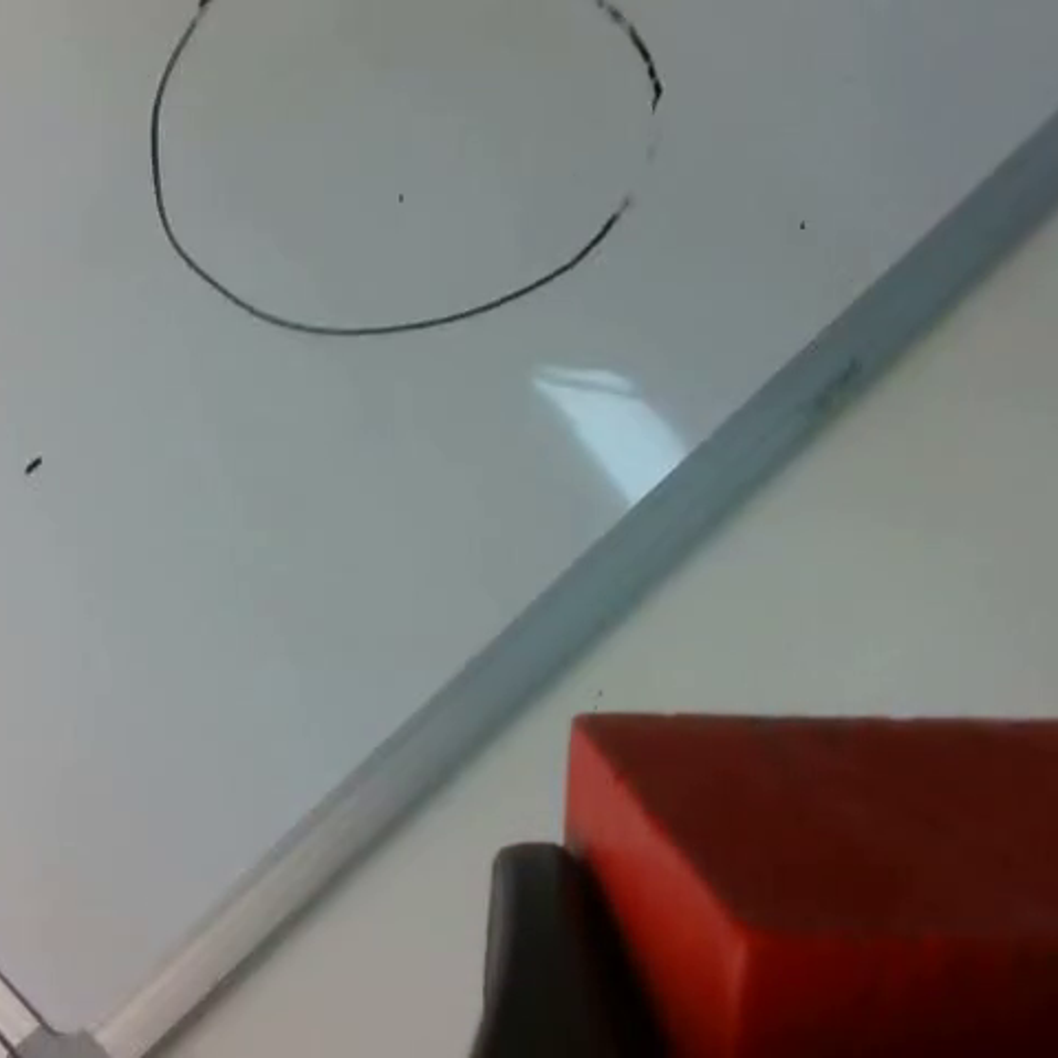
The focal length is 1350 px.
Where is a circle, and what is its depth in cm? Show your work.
Location: (404, 179)
Edge pixels: (162, 164), (642, 164)
Size in pixels = 642 - 162 = 480 px
Real size ≈ 13.9 cm
Depth = focal length * real size / size in pixels = 1350 * 13.9 / 480 = 39.1 cm
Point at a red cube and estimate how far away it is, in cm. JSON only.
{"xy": [823, 884], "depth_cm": 8.5}
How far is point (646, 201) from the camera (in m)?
0.394
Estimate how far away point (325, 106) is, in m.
0.393
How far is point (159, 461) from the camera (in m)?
0.380
